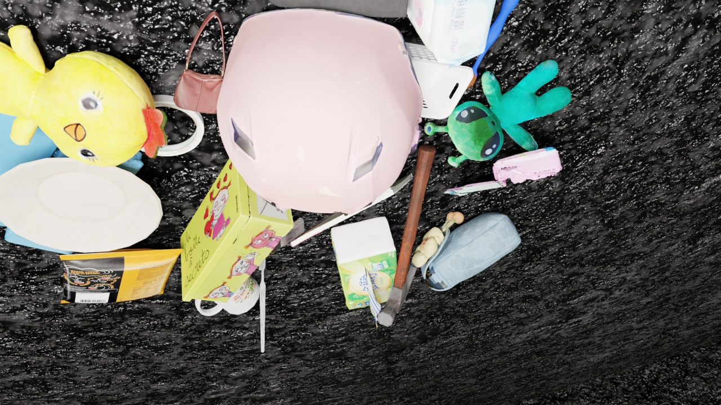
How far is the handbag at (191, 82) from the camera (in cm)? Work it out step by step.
Edges: (213, 11), (193, 111)
True size ≈ 11.3 cm
Size in the image = √((213 - 193)² + (111 - 11)²) = 102 px
Focal length ≈ 520 px
Depth = focal length × true size / size in the image = 520 × 11.3 / 102 = 57.6 cm
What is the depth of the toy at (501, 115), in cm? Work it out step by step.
Edges: (423, 130), (570, 97)
True size ≈ 20.8 cm
Size in the image = √((570 - 423)² + (130 - 97)²) = 151 px
Depth = focal length × true size / size in the image = 520 × 20.8 / 151 = 71.6 cm
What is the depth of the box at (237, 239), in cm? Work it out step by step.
Edges: (265, 200), (182, 300)
True size ≈ 18.8 cm
Size in the image = √((265 - 182)² + (300 - 200)²) = 130 px
Depth = focal length × true size / size in the image = 520 × 18.8 / 130 = 75.2 cm
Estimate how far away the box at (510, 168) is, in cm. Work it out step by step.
Edges: (445, 192), (561, 166)
True size ≈ 17.8 cm
Size in the image = √((561 - 445)² + (192 - 166)²) = 119 px
Depth = focal length × true size / size in the image = 520 × 17.8 / 119 = 77.8 cm
